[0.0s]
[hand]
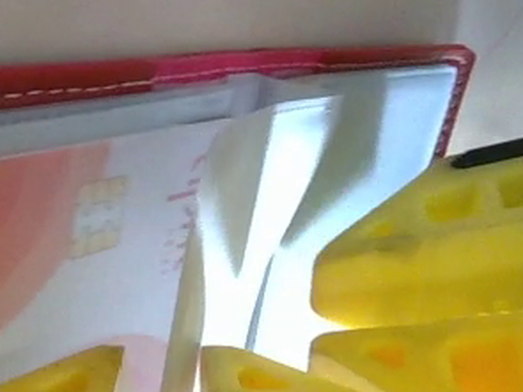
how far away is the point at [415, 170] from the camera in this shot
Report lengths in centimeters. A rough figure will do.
18 centimeters
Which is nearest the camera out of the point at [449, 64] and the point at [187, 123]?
the point at [187, 123]
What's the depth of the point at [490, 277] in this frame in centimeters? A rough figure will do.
14 centimeters
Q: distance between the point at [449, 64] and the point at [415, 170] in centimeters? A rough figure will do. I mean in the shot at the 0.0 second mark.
3 centimeters
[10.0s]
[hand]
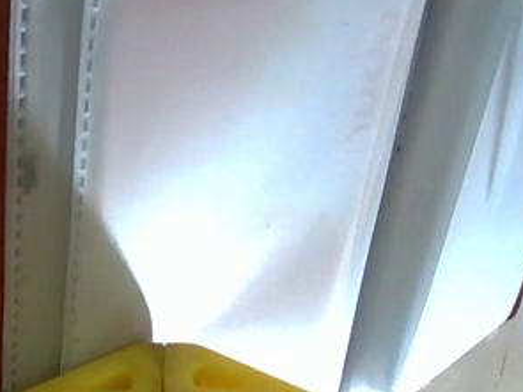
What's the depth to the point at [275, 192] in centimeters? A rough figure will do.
10 centimeters
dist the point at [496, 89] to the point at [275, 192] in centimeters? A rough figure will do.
5 centimeters
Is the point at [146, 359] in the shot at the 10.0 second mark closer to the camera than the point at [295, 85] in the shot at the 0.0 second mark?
yes
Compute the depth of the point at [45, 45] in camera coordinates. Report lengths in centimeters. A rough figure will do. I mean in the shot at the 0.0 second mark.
9 centimeters
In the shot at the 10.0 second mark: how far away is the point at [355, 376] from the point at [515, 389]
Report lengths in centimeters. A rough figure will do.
14 centimeters
